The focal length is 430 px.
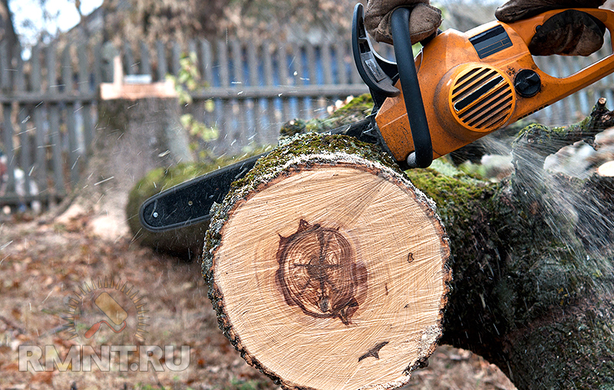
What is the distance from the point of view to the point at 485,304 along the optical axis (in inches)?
75.0

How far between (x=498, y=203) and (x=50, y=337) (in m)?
2.98

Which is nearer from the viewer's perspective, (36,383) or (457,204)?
(457,204)

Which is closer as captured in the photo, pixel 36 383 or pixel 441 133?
pixel 441 133

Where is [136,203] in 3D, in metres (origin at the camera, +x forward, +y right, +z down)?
(3.93, -1.56, 0.08)

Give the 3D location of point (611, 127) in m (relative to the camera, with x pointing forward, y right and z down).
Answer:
(1.71, 1.21, -0.27)

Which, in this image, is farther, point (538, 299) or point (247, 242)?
point (538, 299)

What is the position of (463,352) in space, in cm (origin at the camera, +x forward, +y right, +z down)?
(307, 112, 112)

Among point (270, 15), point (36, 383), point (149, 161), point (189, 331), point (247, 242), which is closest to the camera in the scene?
point (247, 242)

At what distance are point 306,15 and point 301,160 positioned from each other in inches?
340

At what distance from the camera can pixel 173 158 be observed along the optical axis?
4785mm

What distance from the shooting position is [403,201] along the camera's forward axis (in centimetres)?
135

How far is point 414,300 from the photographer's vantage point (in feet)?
4.51

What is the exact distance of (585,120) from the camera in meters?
1.75

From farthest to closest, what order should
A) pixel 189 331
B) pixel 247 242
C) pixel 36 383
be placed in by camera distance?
pixel 189 331 > pixel 36 383 > pixel 247 242

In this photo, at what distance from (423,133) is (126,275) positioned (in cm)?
327

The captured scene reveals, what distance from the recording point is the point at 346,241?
1358mm

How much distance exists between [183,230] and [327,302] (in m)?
1.26

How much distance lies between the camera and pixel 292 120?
2402mm

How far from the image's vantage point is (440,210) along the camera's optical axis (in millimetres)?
1821

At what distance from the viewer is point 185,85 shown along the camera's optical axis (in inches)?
217

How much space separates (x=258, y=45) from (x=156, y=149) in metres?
2.90

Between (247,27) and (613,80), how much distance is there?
21.1 feet
